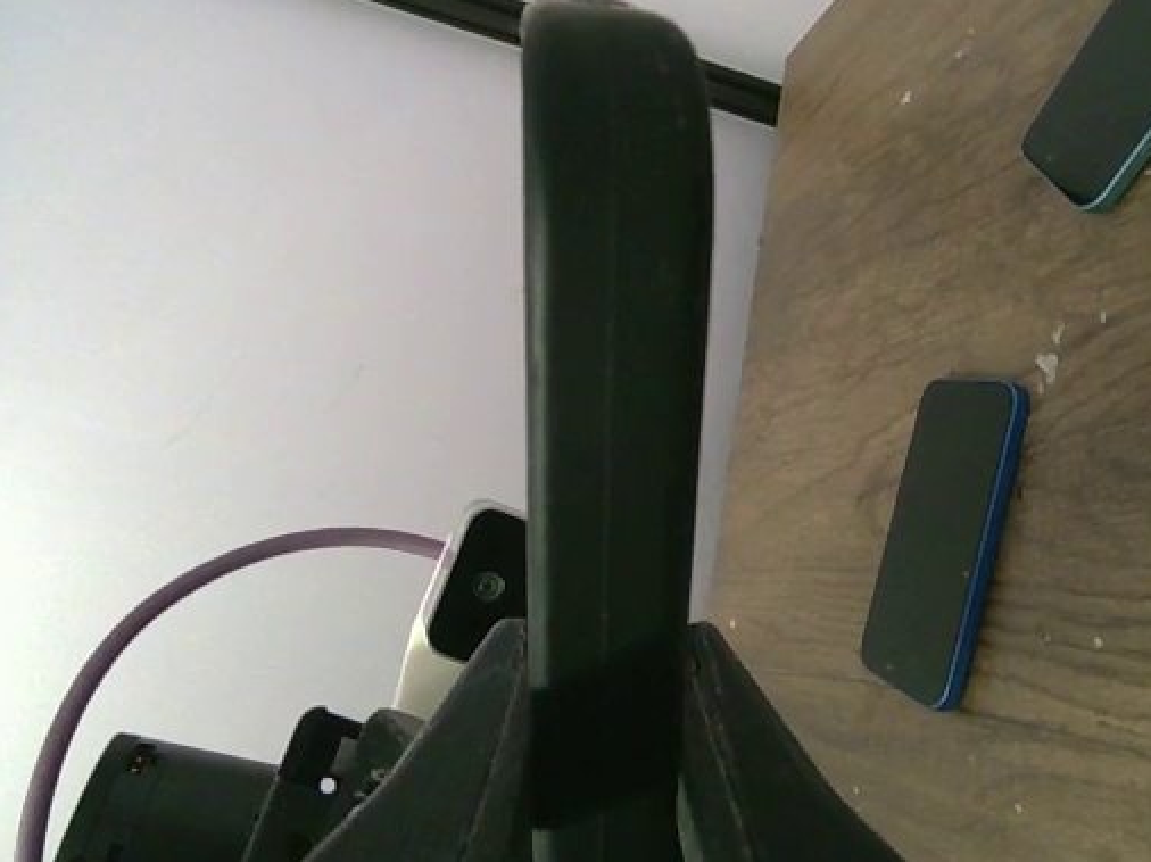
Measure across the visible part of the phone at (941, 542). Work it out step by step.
Actual span ≈ 14.5 cm
Opposite edges: (906, 692), (981, 380)
Apparent span = √((981 − 906)² + (692 − 380)²) = 321 px
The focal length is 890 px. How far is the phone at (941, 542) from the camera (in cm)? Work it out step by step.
Distance from the camera = focal length × actual span / apparent span = 890 × 14.5 / 321 = 40.2 cm
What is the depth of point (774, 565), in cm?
58.1
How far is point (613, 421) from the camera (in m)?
0.06
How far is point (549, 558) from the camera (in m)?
0.07
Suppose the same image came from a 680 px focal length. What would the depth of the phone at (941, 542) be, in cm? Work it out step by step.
Distance from the camera = focal length × actual span / apparent span = 680 × 14.5 / 321 = 30.7 cm
